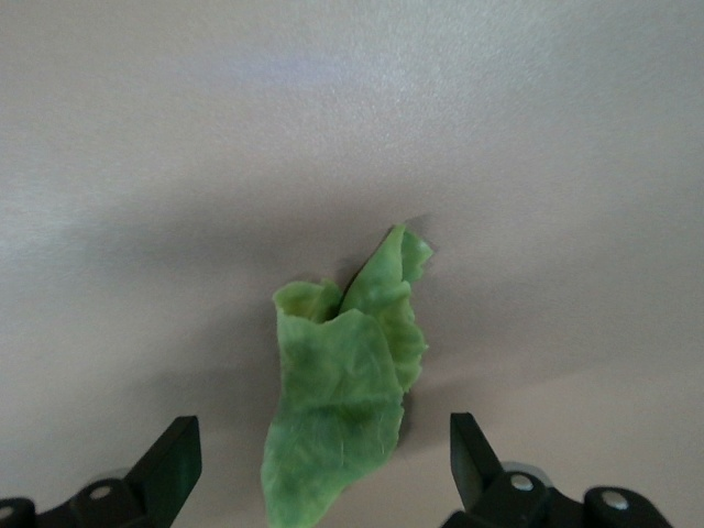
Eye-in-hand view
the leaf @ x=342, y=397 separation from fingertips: 1cm.
